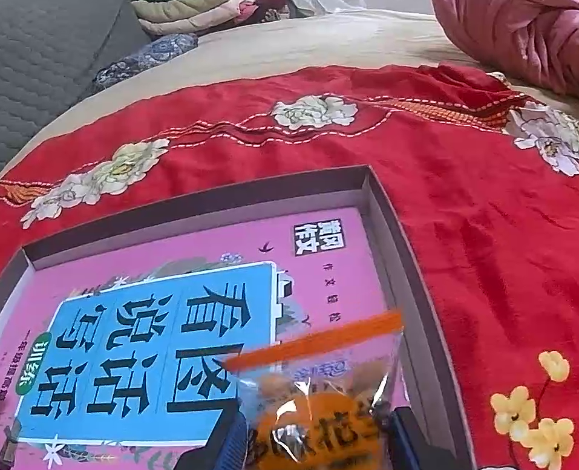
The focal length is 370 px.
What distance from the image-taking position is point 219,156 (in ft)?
1.13

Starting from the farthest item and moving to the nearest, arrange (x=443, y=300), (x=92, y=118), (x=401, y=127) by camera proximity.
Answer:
(x=92, y=118) > (x=401, y=127) > (x=443, y=300)

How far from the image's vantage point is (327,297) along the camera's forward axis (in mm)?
192

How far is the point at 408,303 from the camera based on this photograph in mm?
158

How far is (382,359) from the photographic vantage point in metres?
0.12

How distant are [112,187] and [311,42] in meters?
0.70

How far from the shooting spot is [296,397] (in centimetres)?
11.4

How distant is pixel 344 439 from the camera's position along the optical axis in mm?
98

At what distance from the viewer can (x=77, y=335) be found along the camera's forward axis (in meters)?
0.20

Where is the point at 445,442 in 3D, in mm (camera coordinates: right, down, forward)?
(53, 68, 102)

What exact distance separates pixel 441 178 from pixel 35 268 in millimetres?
346

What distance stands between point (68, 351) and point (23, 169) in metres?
0.49

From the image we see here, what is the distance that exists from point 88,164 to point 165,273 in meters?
0.31

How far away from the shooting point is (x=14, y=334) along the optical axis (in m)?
0.22

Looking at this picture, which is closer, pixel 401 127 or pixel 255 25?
pixel 401 127

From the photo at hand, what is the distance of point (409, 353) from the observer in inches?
5.75

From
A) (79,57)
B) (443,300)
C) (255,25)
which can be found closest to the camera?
(443,300)

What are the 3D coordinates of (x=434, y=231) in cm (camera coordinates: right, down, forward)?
(8.8, -0.5, 21.7)

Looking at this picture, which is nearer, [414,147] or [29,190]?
[414,147]

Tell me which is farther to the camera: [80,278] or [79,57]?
[79,57]

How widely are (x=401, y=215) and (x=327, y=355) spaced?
13.8 centimetres

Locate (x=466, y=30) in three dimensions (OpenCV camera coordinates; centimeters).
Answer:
(30.2, -39.7, 55.4)

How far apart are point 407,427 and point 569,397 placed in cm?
9.7
